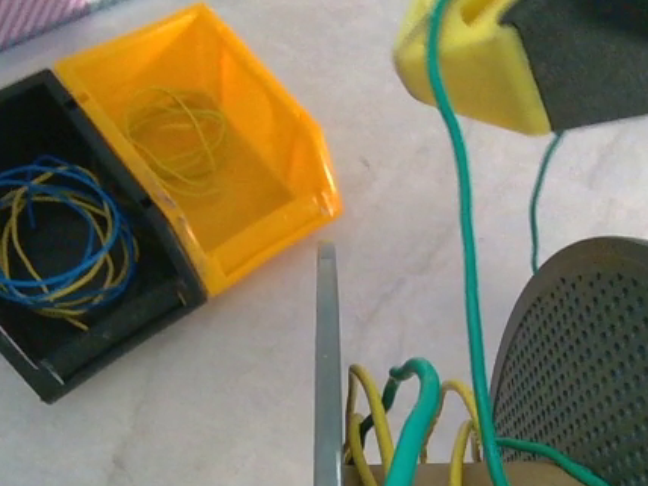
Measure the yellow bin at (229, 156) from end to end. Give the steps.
Real size ≈ 18.2 cm
Endpoints: (139, 30), (287, 244)
Size in pixels = sqrt((287 - 139)^2 + (244 - 30)^2) = 260 px
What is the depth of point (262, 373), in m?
0.42
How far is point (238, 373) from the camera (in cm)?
41.8
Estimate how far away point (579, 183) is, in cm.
52.6
